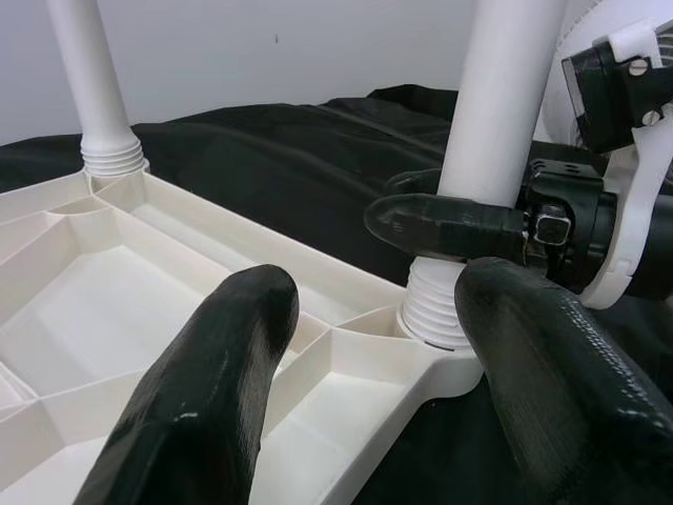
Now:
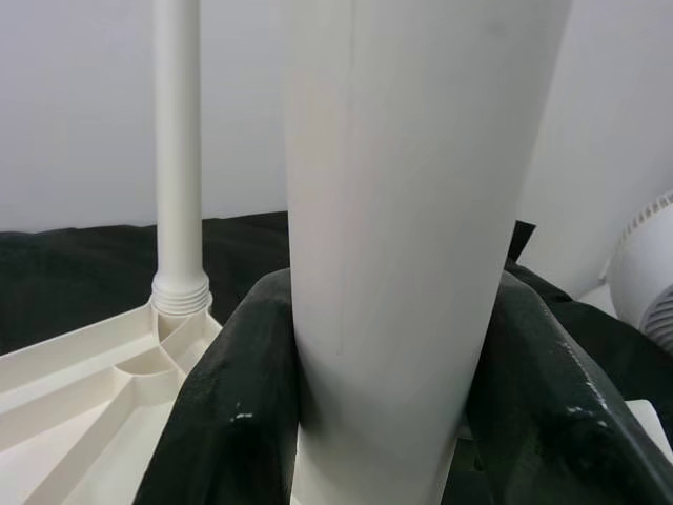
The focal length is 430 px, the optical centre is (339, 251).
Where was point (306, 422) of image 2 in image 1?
on the gripper
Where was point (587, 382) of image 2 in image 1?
on the gripper
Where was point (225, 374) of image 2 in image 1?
on the gripper
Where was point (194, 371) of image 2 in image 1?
on the gripper
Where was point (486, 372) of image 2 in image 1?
on the gripper
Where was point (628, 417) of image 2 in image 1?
on the gripper
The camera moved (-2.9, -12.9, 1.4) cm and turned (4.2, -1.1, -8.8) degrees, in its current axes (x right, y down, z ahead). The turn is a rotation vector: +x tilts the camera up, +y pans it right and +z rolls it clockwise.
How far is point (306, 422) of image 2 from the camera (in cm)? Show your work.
Match in image 1: it moves with the camera, so can't triangulate
Depth by eye ≈ 7.5 cm
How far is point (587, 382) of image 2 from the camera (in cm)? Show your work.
Match in image 1: it moves with the camera, so can't triangulate
Depth by eye ≈ 5.6 cm
